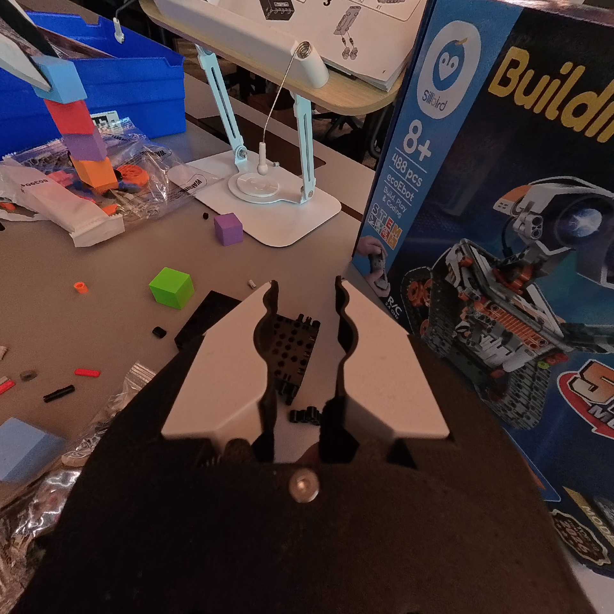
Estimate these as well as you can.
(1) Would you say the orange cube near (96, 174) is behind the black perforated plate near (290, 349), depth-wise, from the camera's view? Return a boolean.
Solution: true
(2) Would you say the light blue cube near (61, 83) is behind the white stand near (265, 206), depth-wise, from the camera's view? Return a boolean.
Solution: false
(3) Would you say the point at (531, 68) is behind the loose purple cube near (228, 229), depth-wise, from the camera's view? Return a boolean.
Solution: false
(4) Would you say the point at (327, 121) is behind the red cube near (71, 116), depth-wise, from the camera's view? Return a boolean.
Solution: true
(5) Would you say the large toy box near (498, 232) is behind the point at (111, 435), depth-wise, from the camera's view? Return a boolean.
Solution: true
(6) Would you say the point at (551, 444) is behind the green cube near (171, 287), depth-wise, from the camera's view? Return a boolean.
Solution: false
